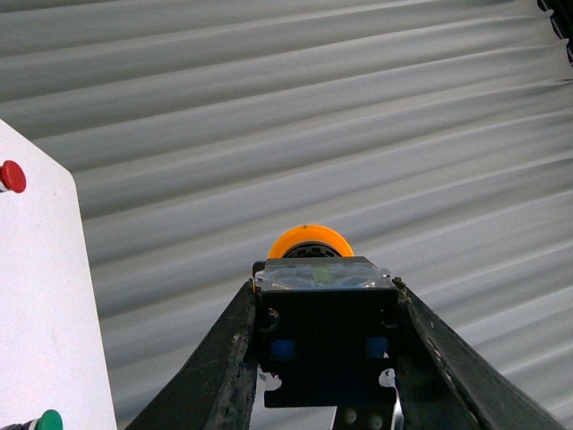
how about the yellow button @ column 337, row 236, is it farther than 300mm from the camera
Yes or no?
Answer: No.
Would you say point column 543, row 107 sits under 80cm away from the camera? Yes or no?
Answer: No.
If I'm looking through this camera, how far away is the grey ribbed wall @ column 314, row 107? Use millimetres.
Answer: Around 1116mm.
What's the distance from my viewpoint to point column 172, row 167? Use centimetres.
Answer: Around 101.0cm.
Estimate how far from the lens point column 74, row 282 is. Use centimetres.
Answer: Around 62.9cm.
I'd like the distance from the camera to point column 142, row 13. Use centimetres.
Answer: Around 106.8cm.
